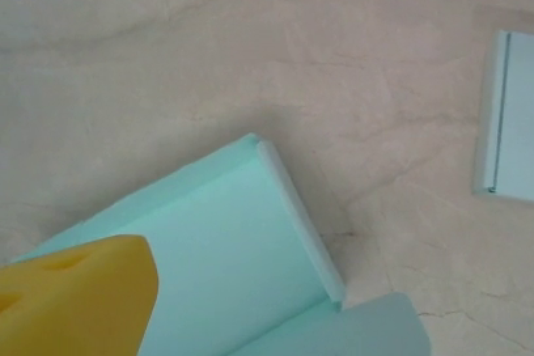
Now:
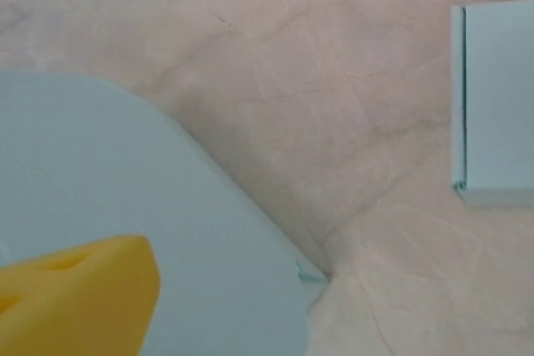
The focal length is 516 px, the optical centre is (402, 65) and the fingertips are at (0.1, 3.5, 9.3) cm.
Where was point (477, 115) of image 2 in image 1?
[509, 134]
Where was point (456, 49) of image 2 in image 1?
[498, 72]
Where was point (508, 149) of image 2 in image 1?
[530, 168]
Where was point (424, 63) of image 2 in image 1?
[449, 61]
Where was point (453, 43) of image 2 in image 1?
[496, 66]
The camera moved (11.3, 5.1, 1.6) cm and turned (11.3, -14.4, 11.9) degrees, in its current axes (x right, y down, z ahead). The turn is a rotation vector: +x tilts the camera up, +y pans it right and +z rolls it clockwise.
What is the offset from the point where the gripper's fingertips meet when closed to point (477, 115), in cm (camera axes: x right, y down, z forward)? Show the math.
Same point in image 1: (509, 134)
Lens distortion: small
With the camera's turn undone = (509, 134) rotated by (-11.3, 14.4, -11.9) degrees = (689, 211)
Parallax in x = 689 - 477 = 212 px
Pixels from centre = 689 - 402 = 287 px
Depth = (focal length * move right - pixels from centre * move ahead) / parallax = (516 * 11.3 - 287 * 1.6) / 212 = (5830.8 - 459.2) / 212 = 5371.6 / 212 = 25.3 cm
Right of the camera = (x - centre x) * depth / focal length = (477 - 402) * 25.3 / 516 = 3.7 cm
Down from the camera = (y - centre y) * depth / focal length = (115 - 65) * 25.3 / 516 = 2.5 cm
Offset = (right, down, depth) - fingertips = (3.7, 2.5, 25.3) - (0.1, 3.5, 9.3) = (3.6, -1.0, 16.0) cm
Between the fingers? no
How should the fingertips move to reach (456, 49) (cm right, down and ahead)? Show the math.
Same point in image 1: (498, 72)
Lens distortion: small
With the camera's turn undone = (498, 72) rotated by (-11.3, 14.4, -11.9) degrees = (655, 143)
Parallax in x = 655 - 456 = 199 px
Pixels from centre = 655 - 402 = 253 px
Depth = (focal length * move right - pixels from centre * move ahead) / parallax = (516 * 11.3 - 253 * 1.6) / 199 = (5830.8 - 404.8) / 199 = 5426 / 199 = 27.3 cm
Right of the camera = (x - centre x) * depth / focal length = (456 - 402) * 27.3 / 516 = 2.9 cm
Down from the camera = (y - centre y) * depth / focal length = (49 - 65) * 27.3 / 516 = -0.8 cm
Offset = (right, down, depth) - fingertips = (2.9, -0.8, 27.3) - (0.1, 3.5, 9.3) = (2.8, -4.3, 18.0) cm
Between the fingers? no
